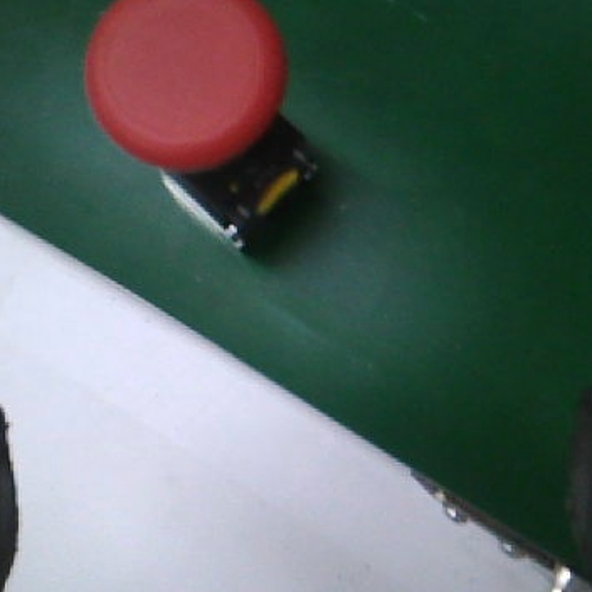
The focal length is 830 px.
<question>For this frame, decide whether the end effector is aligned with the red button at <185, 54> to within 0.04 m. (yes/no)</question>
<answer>no</answer>
